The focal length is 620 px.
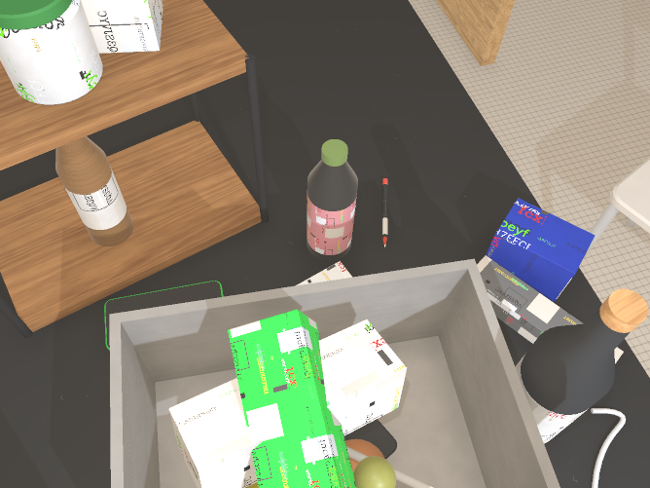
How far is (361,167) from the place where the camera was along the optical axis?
94.3 centimetres

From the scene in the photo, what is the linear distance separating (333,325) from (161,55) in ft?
1.138

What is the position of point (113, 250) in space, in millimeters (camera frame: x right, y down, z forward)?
(-287, 9, 829)

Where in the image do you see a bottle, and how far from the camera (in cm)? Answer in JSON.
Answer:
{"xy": [93, 191], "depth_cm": 73.7}

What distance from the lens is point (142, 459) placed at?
0.610 m

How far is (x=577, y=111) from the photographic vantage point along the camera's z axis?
2.273 meters

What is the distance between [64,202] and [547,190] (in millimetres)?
1637

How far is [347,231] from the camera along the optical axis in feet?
2.644

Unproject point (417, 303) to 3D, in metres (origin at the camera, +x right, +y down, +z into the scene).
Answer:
(0.105, 0.067, 0.698)

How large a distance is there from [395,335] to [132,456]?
1.117ft

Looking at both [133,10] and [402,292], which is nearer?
[133,10]

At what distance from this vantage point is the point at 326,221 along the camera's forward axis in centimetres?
77.2

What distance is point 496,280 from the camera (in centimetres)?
79.7

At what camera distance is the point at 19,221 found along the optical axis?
0.850 meters

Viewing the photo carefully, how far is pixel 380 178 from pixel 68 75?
488 millimetres

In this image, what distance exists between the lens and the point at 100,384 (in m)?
0.743
